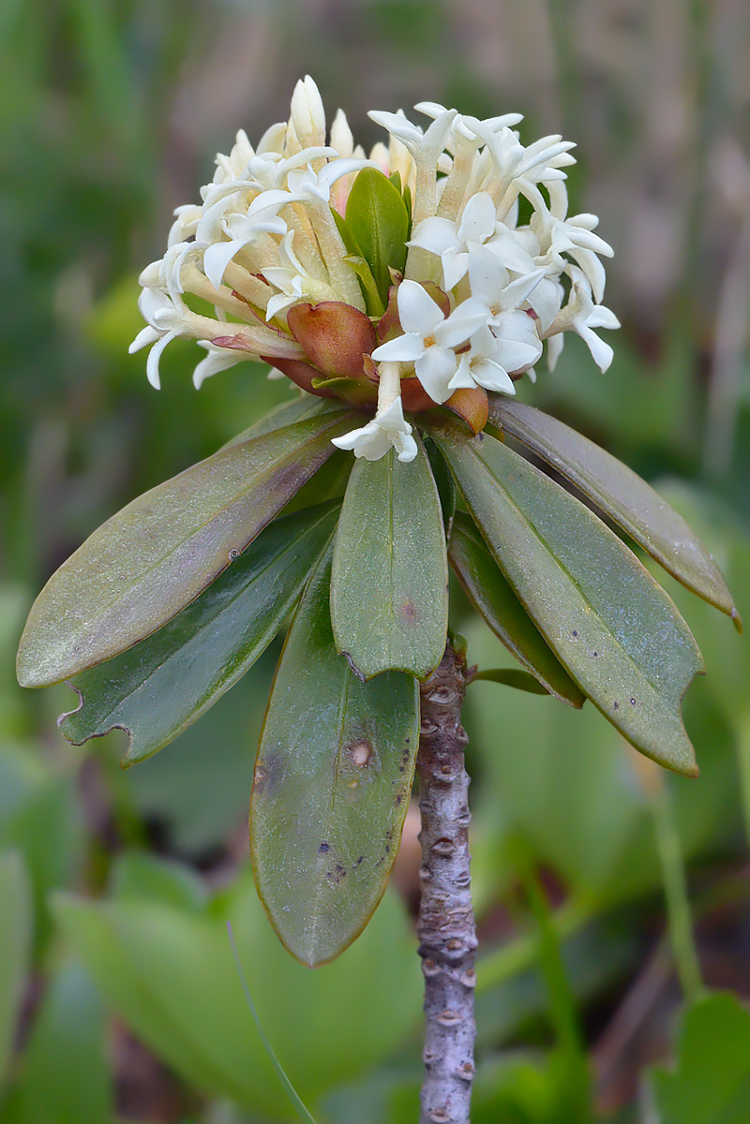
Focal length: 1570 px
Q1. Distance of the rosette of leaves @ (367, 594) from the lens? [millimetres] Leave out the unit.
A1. 233

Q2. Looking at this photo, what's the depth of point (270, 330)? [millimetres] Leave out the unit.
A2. 259

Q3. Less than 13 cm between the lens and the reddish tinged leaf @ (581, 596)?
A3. No

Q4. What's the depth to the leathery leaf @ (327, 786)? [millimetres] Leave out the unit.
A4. 240

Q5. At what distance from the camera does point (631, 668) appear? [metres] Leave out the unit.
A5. 0.24

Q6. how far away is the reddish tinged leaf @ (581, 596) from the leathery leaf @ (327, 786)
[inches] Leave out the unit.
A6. 2

